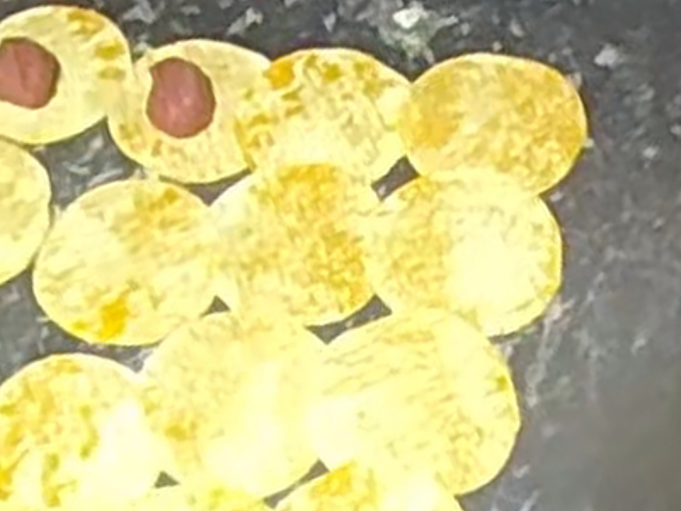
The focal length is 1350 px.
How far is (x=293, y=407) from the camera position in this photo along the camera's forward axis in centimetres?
55.3

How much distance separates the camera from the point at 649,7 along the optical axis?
26.25 inches

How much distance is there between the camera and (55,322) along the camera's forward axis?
0.58m

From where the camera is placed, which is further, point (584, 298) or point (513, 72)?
point (513, 72)

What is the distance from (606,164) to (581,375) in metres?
0.11

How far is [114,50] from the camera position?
657 mm

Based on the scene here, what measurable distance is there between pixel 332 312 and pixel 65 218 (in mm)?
131

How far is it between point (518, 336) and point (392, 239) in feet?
0.23

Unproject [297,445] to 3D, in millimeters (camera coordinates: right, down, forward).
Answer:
(-18, 76, 544)

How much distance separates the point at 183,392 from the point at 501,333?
0.14m

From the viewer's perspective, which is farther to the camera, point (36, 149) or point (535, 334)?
point (36, 149)

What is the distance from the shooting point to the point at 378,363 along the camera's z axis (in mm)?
562

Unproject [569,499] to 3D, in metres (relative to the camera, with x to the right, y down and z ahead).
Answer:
(0.088, 0.094, 0.529)

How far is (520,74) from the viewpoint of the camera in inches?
25.37

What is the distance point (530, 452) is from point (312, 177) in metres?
0.16

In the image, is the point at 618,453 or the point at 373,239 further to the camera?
the point at 373,239

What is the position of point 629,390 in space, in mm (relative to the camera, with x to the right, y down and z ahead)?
(116, 55, 555)

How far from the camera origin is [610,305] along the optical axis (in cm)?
57.7

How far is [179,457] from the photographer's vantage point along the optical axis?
54.1 centimetres

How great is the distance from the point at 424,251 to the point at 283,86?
0.11m

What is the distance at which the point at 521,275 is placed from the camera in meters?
0.58
